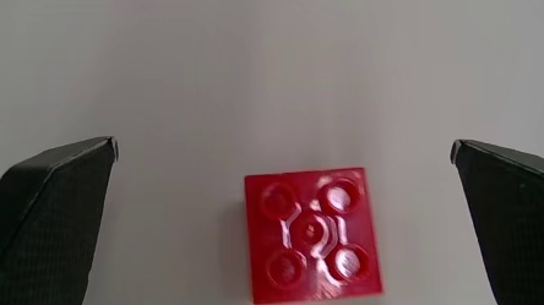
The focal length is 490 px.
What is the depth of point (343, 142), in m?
0.160
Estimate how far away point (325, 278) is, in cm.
11.5
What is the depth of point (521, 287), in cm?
7.7
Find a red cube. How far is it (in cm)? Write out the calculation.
Location: (311, 235)
Edges: (307, 172), (317, 299)
Apparent span = √((317 − 307)² + (299 − 172)²) = 127 px
Physical span ≈ 3.0 cm
Distance from the camera = focal length × physical span / apparent span = 490 × 3.0 / 127 = 11.6 cm
